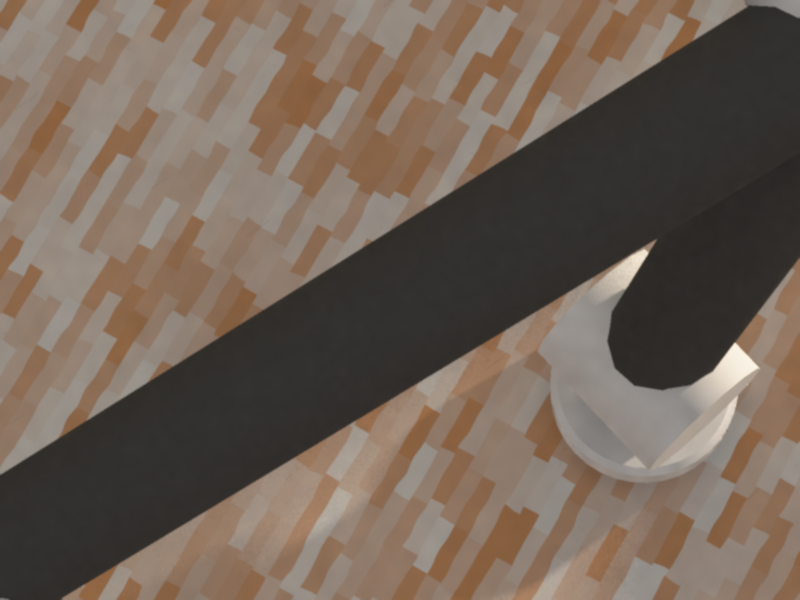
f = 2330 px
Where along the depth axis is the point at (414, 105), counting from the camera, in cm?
136
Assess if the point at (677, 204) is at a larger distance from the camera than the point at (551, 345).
no
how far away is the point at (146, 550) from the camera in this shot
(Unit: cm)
132
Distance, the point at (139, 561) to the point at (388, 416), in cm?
16
